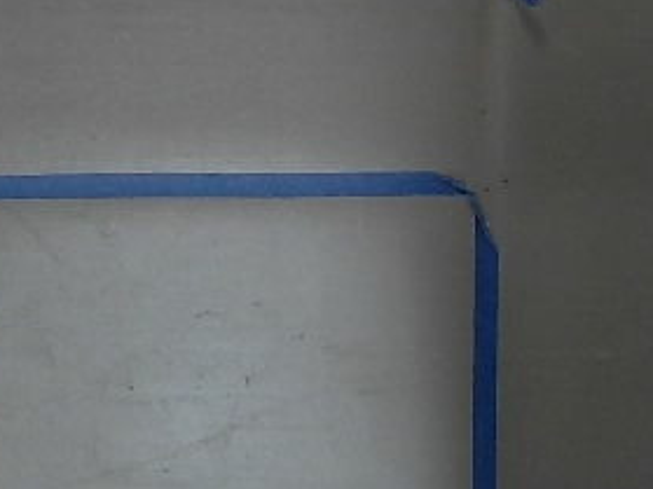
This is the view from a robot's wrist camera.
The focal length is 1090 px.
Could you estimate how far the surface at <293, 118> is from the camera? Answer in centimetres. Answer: 44.8 cm
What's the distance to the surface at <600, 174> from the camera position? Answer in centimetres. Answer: 44.2 cm
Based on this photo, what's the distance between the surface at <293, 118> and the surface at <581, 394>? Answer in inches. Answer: 6.6 in
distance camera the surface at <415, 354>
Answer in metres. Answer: 0.461 m
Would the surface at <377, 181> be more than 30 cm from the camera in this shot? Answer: yes
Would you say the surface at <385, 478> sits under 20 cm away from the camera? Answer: no
